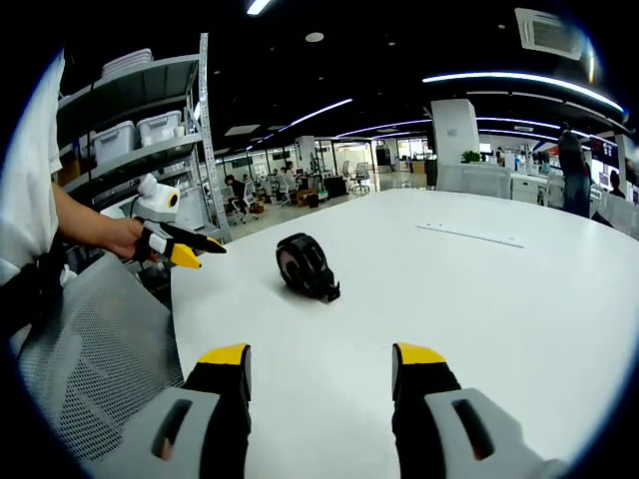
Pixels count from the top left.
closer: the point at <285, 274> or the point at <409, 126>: The point at <285, 274>
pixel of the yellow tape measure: Not in frame
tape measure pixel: <306, 265>
